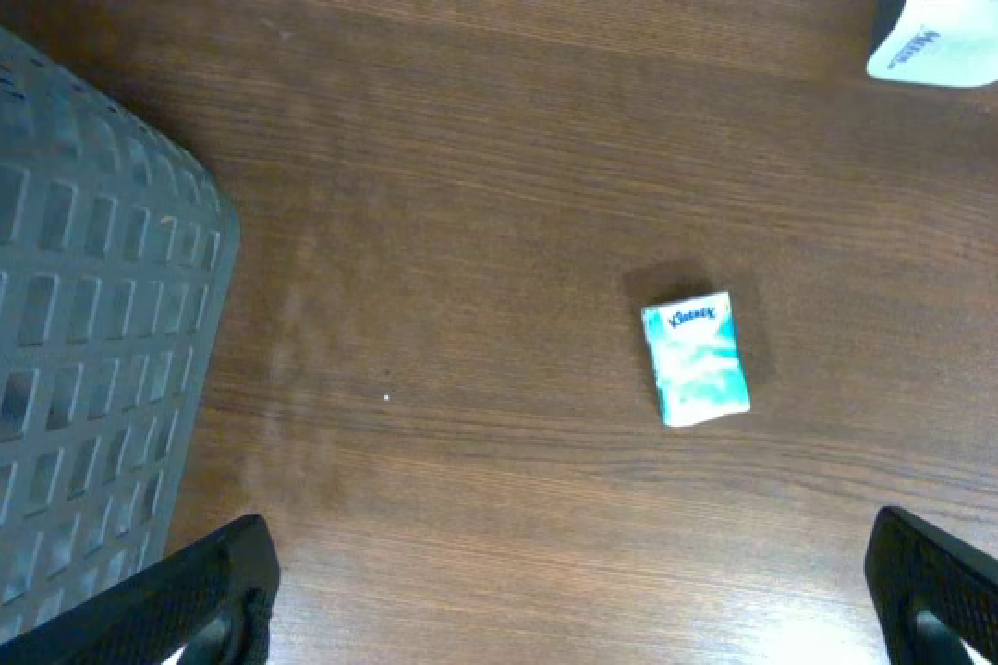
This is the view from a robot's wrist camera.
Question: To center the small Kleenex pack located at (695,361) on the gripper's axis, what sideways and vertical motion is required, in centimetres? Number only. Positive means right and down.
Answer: 7.1, 10.1

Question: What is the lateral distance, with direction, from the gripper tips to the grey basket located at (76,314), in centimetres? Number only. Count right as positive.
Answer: -20.2

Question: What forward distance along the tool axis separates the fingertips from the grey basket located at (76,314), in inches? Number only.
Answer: 5.8

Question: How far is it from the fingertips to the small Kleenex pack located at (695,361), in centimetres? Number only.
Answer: 27.7

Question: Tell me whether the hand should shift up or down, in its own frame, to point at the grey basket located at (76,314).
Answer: down

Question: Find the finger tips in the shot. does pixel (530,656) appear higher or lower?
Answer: lower

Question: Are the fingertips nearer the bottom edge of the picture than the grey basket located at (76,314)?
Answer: yes

